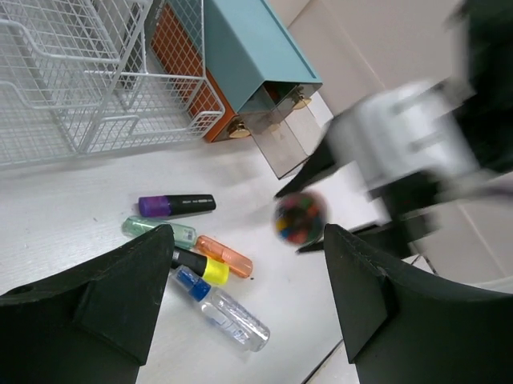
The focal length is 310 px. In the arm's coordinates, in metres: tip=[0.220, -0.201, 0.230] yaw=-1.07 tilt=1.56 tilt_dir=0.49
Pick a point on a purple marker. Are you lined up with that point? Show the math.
Purple marker: at (170, 204)
Where the gripper would land if lowered straight down: (112, 334)
Offset right in the image ≈ 0.024 m
Offset up in the image ≈ 0.150 m
Image right, in the arm's axes = (cos(yaw), sin(yaw)) = (cos(-1.07), sin(-1.07)) = (0.480, -0.877)
Image up, in the arm's axes = (-sin(yaw), cos(yaw)) = (0.877, 0.480)
Move = offset right · image right + offset up · image up = 0.024 · (0.480, -0.877) + 0.150 · (0.877, 0.480) = (0.143, 0.051) m
New position = tip + move = (0.220, -0.201) + (0.143, 0.051) = (0.363, -0.150) m
Length of the move = √(0.143² + 0.051²) = 0.152 m
Lined up (within 0.02 m)? 0.152 ≥ 0.02, so no
